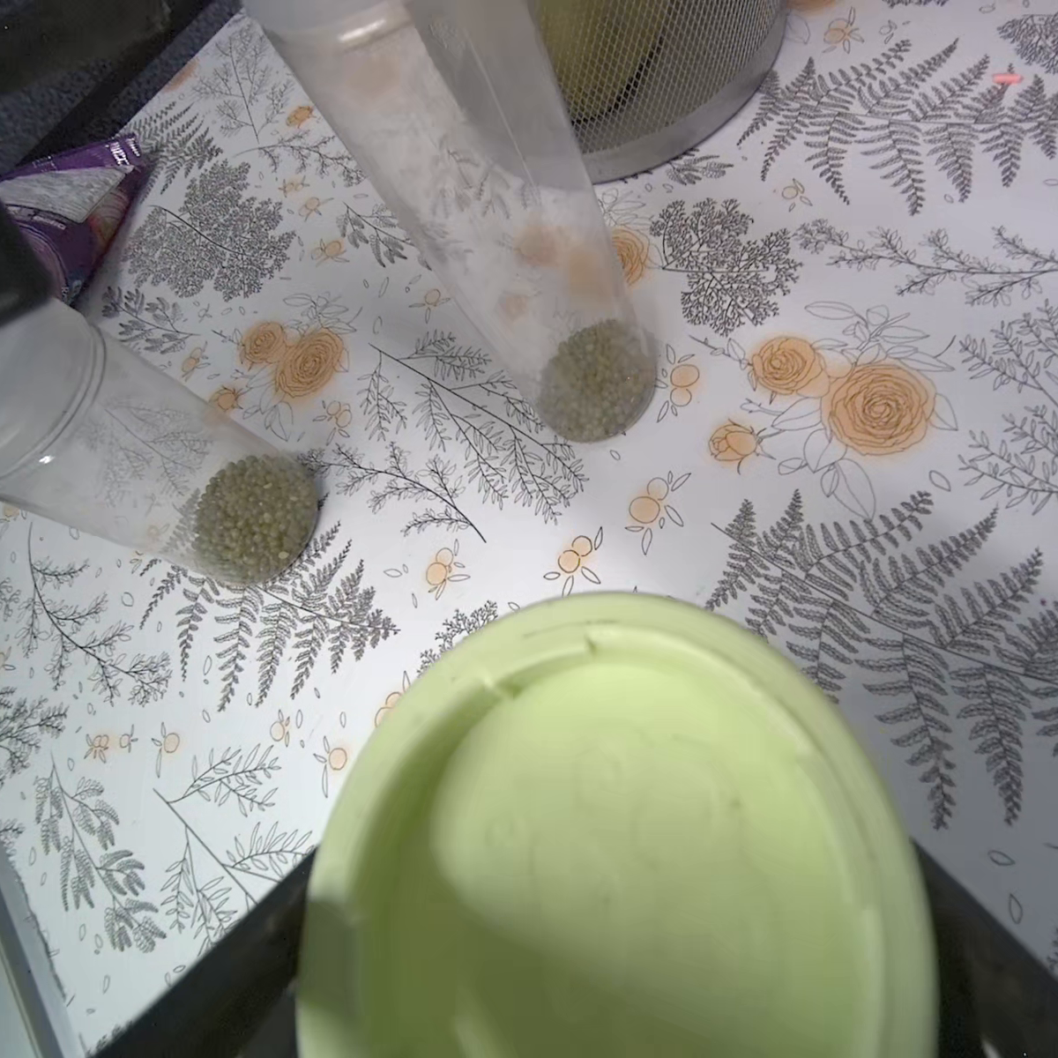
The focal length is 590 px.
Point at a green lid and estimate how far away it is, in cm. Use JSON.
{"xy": [613, 823], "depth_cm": 7.6}
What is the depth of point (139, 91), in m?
0.511
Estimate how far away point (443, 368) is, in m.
0.301
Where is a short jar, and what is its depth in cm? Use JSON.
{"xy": [118, 440], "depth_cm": 20.4}
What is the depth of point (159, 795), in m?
0.257
